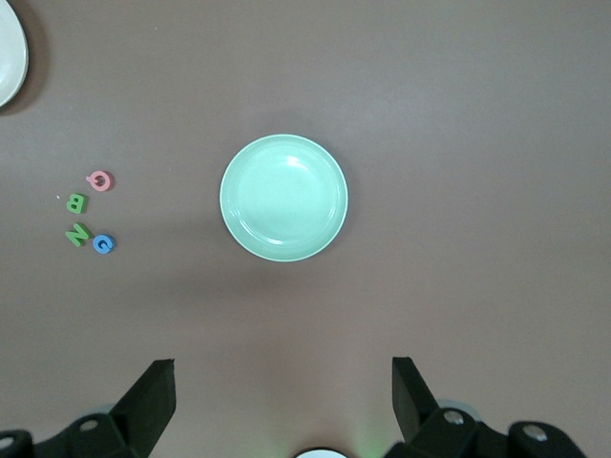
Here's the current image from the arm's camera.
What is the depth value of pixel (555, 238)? about 60.0 cm
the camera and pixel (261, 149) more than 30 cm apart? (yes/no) yes
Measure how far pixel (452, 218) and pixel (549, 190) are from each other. about 15.9 cm
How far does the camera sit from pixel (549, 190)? about 58.6 cm
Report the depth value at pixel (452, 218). about 59.8 cm
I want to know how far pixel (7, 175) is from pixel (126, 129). about 21.8 cm
